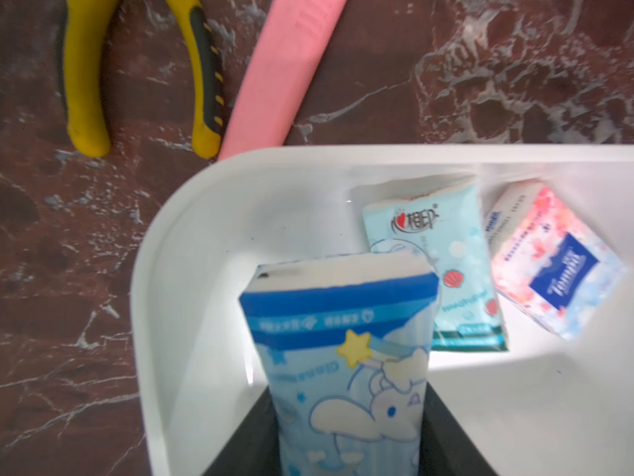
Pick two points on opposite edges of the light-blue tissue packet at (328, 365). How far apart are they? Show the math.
Actual size ~ 4.4 cm
Opposite edges: (262, 365), (428, 365)
Apparent size = 428 - 262 = 166 px
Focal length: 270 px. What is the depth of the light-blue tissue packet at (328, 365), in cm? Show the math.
Depth = focal length * actual size / apparent size = 270 * 4.4 / 166 = 7.2 cm
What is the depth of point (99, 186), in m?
0.135
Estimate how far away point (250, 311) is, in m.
0.066
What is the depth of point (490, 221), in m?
0.151
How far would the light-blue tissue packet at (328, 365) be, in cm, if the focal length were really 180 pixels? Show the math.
Depth = focal length * actual size / apparent size = 180 * 4.4 / 166 = 4.8 cm
